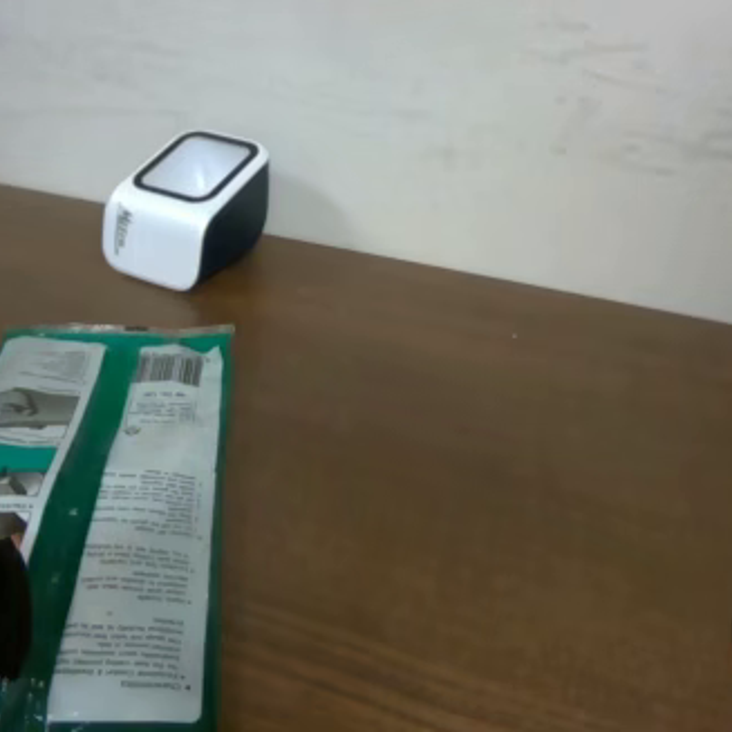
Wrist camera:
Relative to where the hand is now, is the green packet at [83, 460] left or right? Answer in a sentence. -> Horizontally, the green packet is offset from the gripper to the left.
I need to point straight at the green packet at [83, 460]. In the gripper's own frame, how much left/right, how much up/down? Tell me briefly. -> Shift 13.2 cm to the left and 12.6 cm down.
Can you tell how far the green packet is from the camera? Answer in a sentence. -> The photo places the green packet at a depth of 33.8 cm.
